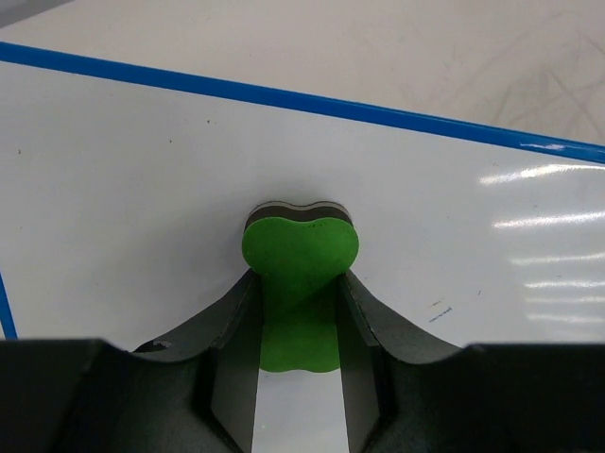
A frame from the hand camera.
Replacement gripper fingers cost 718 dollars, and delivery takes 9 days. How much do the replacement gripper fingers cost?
The replacement gripper fingers cost 718 dollars.
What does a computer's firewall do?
Filters network traffic
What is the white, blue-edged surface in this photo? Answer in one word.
Whiteboard
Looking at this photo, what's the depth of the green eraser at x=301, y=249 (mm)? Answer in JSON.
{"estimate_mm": 127}
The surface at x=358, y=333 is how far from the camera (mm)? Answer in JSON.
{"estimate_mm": 89}
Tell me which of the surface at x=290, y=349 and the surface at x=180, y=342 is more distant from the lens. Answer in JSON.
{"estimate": "surface at x=290, y=349"}
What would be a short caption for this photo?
Gripper holding a green eraser over a whiteboard
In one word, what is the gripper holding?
Eraser
